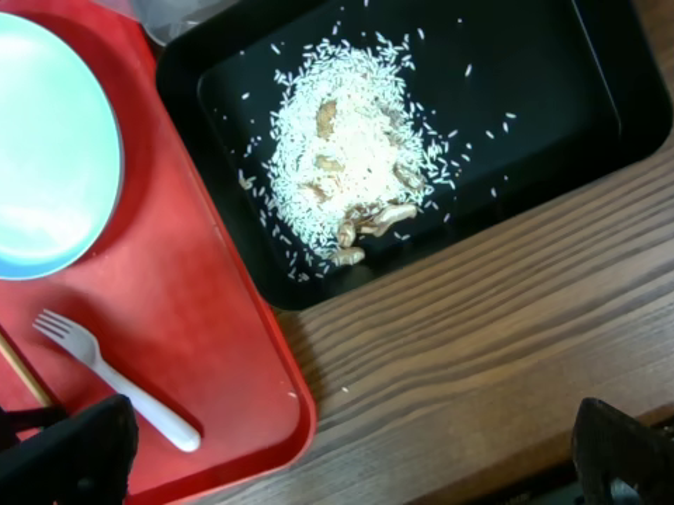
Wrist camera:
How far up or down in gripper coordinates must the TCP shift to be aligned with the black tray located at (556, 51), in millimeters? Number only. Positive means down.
-68
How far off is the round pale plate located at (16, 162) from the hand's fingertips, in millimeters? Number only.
363
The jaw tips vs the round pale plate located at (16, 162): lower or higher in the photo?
lower
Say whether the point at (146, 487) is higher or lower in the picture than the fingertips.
lower
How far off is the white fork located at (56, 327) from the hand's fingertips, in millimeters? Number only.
351
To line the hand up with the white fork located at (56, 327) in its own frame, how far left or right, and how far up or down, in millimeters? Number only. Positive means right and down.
-235, 131
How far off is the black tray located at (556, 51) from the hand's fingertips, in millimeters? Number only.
284
